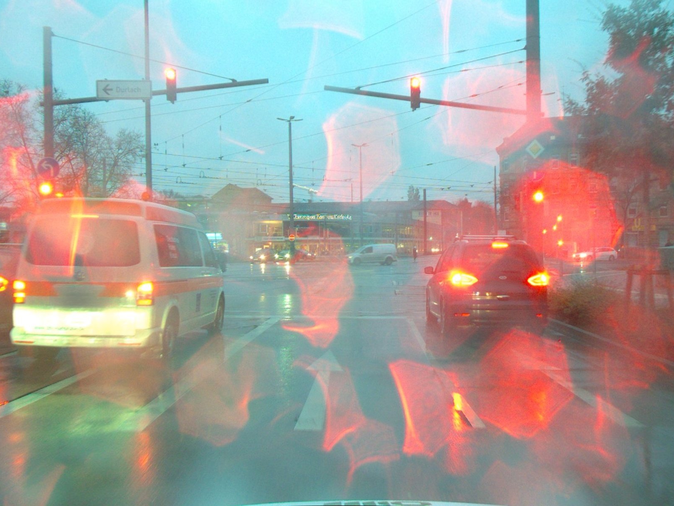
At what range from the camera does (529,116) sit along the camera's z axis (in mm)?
19650

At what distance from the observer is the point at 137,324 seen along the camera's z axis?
27.7 ft

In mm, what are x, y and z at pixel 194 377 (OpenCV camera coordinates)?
(-1760, 1458, 8427)

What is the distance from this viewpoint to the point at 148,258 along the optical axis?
858cm

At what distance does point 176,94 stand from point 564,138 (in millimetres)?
11126

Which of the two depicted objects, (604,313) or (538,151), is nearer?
(604,313)

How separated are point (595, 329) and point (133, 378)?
8.53 metres

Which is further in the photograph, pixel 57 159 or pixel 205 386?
pixel 57 159

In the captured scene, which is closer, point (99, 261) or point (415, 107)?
point (99, 261)

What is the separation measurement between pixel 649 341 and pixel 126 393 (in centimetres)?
799

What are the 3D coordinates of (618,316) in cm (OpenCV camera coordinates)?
(545, 116, 1313)

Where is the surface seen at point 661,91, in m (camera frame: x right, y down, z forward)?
(5.16, -2.44, 10.73)

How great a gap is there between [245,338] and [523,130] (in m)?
11.7

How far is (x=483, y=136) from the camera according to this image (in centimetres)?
2003

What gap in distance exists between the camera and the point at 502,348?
11612 millimetres

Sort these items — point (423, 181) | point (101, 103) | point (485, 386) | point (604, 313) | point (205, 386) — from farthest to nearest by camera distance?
point (423, 181), point (101, 103), point (604, 313), point (485, 386), point (205, 386)

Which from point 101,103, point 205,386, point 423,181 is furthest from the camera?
point 423,181

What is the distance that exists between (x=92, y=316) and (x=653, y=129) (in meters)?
8.49

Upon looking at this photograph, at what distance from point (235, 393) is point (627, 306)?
26.7 ft

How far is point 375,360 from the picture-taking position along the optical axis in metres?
9.58

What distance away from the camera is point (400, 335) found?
11.9 metres

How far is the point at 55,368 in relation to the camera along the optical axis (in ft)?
27.3

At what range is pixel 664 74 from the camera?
11173 mm
